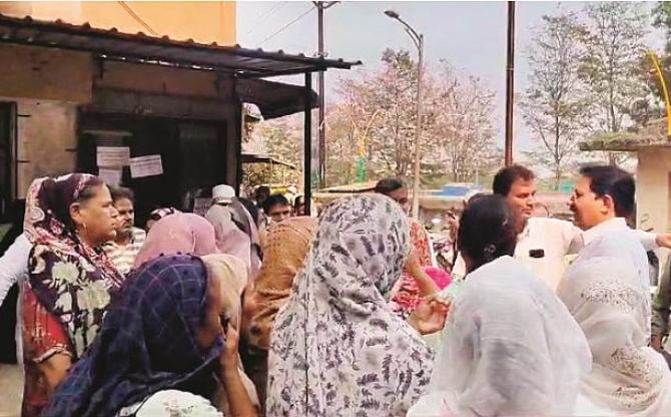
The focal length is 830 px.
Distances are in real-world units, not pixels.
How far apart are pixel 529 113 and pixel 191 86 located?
9970 millimetres

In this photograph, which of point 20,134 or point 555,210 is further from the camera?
point 555,210

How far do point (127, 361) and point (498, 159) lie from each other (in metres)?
15.0

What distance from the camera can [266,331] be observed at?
2633 millimetres

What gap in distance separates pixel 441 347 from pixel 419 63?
1497cm

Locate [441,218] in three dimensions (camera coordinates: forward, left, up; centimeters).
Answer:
(1334, -169, -15)

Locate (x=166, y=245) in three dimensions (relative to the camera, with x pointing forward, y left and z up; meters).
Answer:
(3.36, 0.68, -0.15)

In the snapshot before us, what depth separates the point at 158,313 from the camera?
77.1 inches

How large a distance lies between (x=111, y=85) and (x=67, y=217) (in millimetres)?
4053

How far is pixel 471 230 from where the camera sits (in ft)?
7.13

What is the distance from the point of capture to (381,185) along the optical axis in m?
4.51

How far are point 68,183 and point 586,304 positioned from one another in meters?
1.76

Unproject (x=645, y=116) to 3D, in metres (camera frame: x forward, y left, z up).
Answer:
(14.35, -5.34, 1.58)

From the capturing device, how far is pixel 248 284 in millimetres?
2527

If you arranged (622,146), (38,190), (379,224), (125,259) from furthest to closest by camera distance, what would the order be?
1. (622,146)
2. (125,259)
3. (38,190)
4. (379,224)

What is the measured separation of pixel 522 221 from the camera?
2.27m

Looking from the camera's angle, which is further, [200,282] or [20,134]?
[20,134]

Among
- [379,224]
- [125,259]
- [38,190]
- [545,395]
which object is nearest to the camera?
[545,395]

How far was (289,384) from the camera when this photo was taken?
2.28 meters

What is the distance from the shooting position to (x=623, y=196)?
3141mm

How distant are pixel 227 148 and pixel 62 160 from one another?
159cm

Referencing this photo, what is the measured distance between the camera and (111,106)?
6664 millimetres

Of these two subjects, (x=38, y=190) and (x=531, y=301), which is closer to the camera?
(x=531, y=301)
